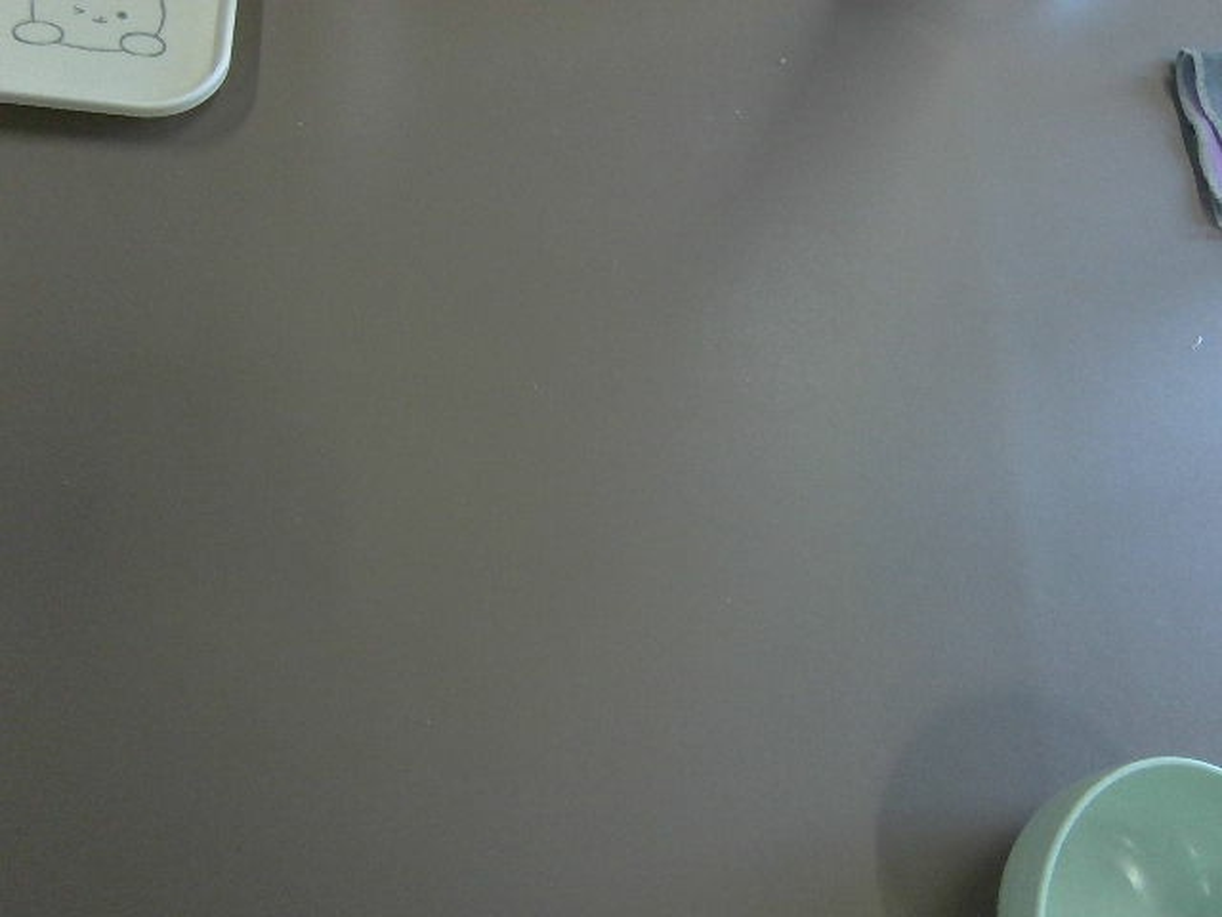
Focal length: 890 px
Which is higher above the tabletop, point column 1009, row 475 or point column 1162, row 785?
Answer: point column 1162, row 785
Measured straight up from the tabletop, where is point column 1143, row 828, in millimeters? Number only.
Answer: 23
